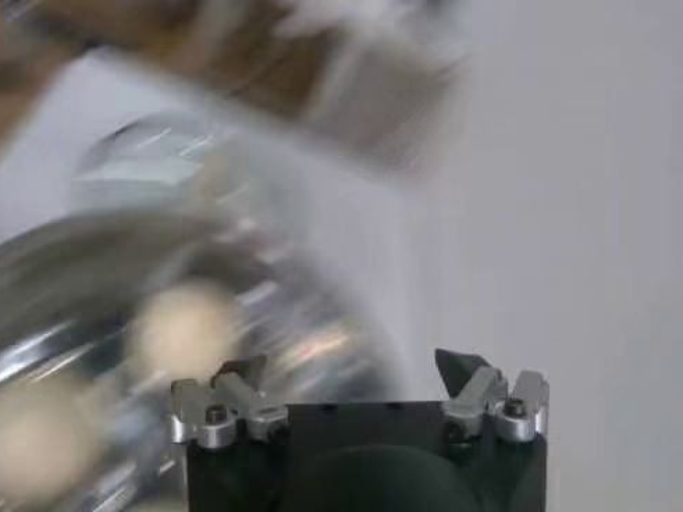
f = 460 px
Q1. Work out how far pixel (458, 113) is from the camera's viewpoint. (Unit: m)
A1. 0.802m

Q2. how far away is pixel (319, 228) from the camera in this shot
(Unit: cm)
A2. 70.3cm

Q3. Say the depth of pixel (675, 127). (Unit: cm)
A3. 42.8cm

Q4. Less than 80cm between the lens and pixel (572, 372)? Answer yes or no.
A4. yes

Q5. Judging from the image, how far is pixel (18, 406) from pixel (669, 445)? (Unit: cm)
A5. 47.5cm

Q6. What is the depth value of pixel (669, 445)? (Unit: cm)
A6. 35.5cm

